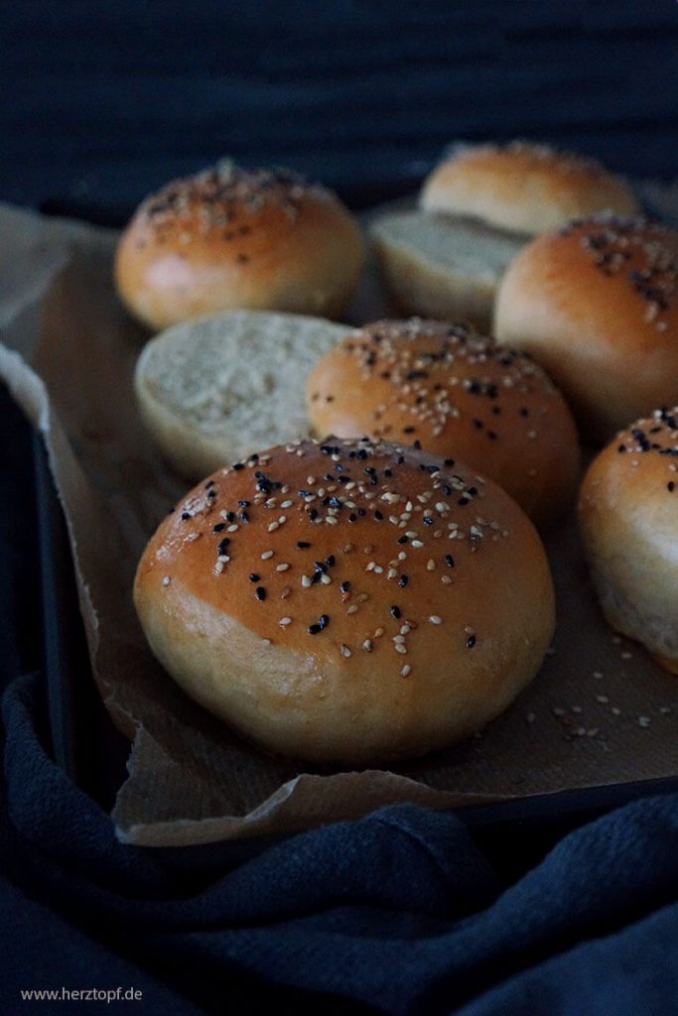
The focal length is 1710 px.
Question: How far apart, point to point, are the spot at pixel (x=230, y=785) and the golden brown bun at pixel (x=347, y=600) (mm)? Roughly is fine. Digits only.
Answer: 51

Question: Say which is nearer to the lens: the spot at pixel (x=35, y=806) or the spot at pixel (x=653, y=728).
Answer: spot at pixel (x=35, y=806)

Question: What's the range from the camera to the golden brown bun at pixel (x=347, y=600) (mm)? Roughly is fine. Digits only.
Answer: 393

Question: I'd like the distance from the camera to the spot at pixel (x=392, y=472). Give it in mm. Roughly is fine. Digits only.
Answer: 424

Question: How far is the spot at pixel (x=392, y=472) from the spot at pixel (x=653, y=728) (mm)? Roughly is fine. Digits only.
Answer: 90

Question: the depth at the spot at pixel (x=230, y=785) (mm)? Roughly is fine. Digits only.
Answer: 398

